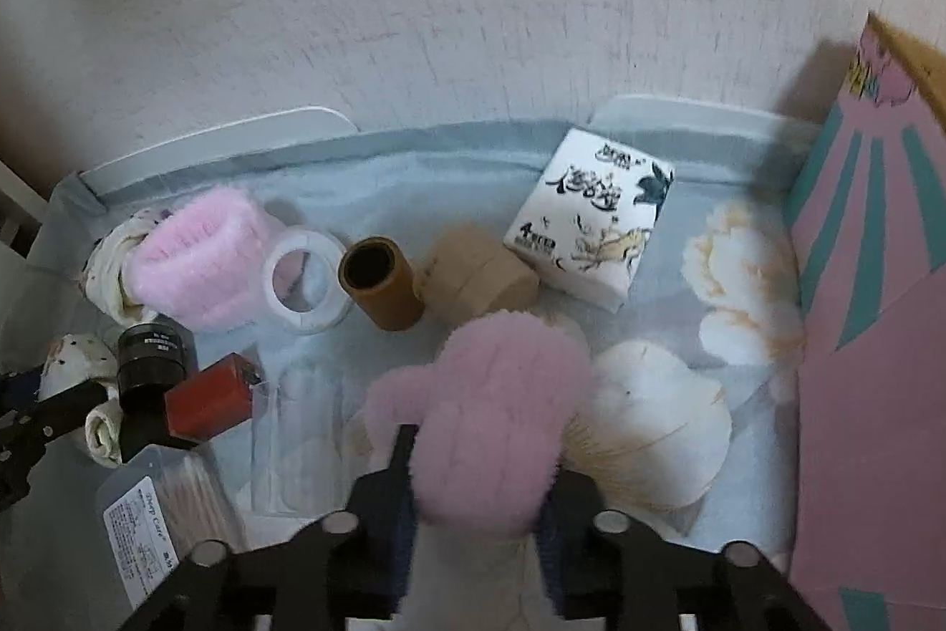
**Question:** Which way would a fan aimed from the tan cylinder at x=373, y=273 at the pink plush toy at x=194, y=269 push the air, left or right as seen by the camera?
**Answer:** left

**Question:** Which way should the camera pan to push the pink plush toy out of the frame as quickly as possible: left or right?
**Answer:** right

